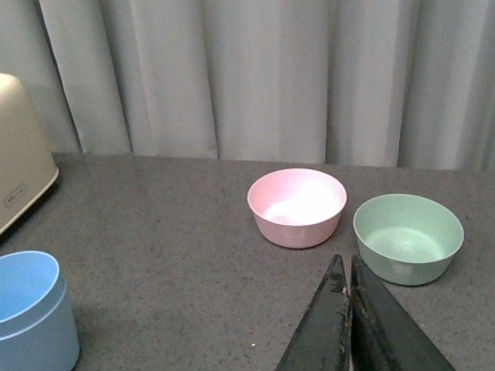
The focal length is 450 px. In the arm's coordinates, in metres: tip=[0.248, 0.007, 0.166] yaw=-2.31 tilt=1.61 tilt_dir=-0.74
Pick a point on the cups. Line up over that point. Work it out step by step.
Cups: at (16, 333)
Spot straight below the gripper: below the picture
Offset right in the picture ≈ -0.221 m
Offset up in the picture ≈ 0.148 m
Picture right, in the arm's axes = (cos(yaw), sin(yaw)) = (cos(-2.31), sin(-2.31)) = (-0.674, -0.739)
Picture up, in the arm's axes = (-sin(yaw), cos(yaw)) = (0.739, -0.674)
Move = offset right * picture right + offset up * picture up = -0.221 * (-0.674, -0.739) + 0.148 * (0.739, -0.674) = (0.258, 0.064) m
Goal = tip + move = (0.248, 0.007) + (0.258, 0.064) = (0.506, 0.071) m
Length of the move = sqrt(0.258^2 + 0.064^2) = 0.266 m
Lined up already (within 0.02 m)? 0.266 >= 0.02, so no
